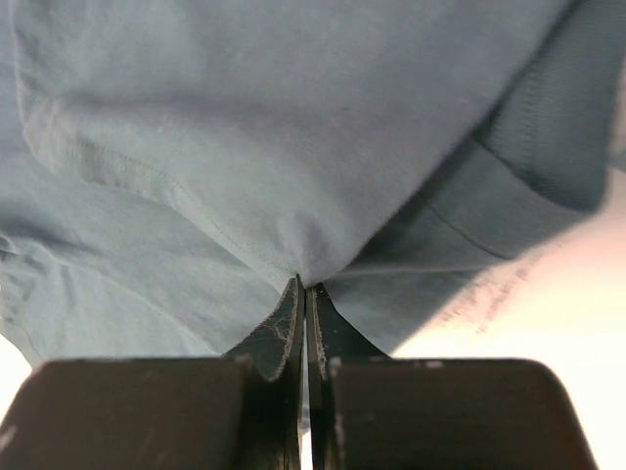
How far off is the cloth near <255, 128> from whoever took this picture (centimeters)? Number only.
15.3
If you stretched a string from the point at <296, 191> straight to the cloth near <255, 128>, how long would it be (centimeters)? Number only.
3.0
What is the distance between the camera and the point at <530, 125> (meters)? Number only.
0.116
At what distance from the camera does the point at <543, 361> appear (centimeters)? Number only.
14.5
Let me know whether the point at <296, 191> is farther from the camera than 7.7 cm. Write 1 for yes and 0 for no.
1
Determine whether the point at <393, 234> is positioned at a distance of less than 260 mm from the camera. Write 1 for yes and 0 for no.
1
